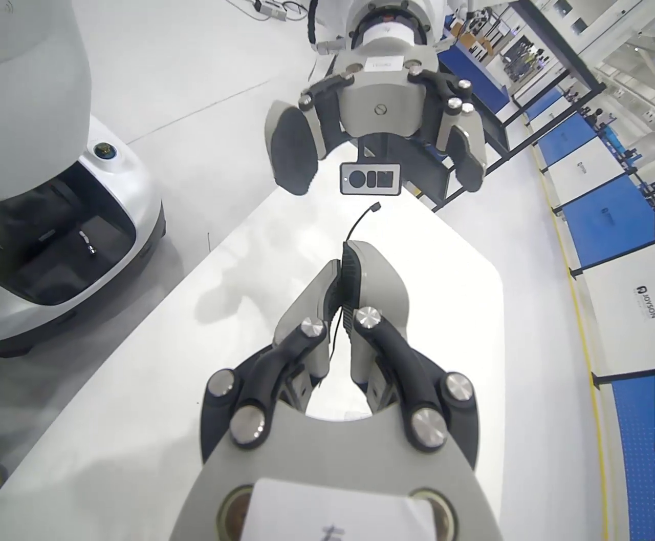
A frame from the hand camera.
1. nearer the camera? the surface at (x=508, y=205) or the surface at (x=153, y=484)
the surface at (x=153, y=484)
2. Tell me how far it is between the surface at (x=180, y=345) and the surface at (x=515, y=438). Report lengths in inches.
80.4 in
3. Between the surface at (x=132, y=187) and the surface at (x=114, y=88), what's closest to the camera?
the surface at (x=132, y=187)
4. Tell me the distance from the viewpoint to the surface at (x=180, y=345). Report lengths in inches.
10.1 in
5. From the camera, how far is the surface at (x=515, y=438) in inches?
56.2 in
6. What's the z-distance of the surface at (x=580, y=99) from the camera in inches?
29.9 in
